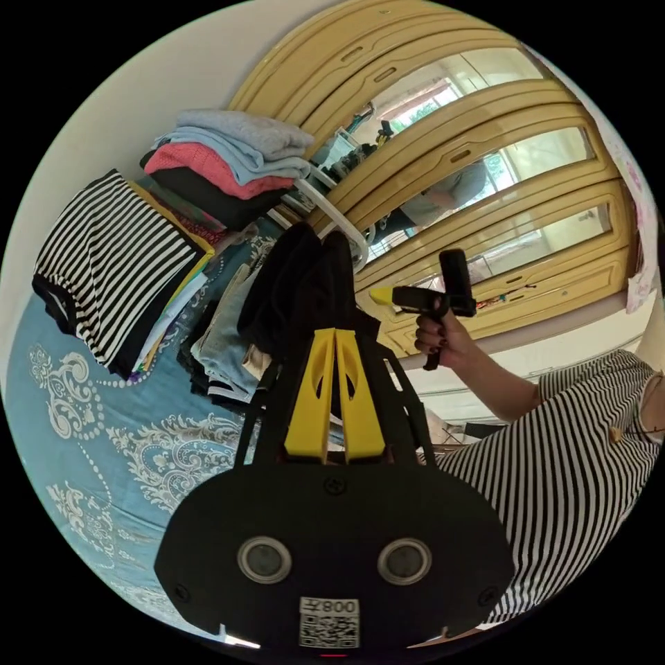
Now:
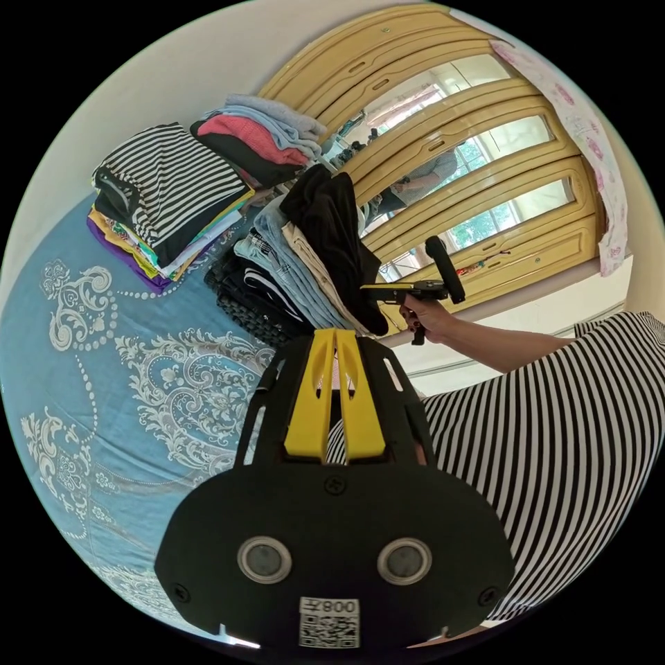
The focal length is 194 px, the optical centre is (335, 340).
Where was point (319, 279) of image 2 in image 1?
hidden
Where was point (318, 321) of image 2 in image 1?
hidden
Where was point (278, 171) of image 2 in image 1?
[247, 209]
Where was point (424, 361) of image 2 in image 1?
[436, 383]
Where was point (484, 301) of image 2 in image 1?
[503, 332]
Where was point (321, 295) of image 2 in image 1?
hidden
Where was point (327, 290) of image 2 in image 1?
hidden
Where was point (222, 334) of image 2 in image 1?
[203, 417]
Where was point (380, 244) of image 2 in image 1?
[389, 272]
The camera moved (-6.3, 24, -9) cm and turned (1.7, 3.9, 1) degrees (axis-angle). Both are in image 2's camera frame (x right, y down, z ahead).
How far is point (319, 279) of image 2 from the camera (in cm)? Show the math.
Match in image 1: hidden, so can't triangulate
Estimated depth ≈ 35.8 cm
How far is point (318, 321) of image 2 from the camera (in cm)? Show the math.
Match in image 1: hidden, so can't triangulate
Estimated depth ≈ 46.8 cm
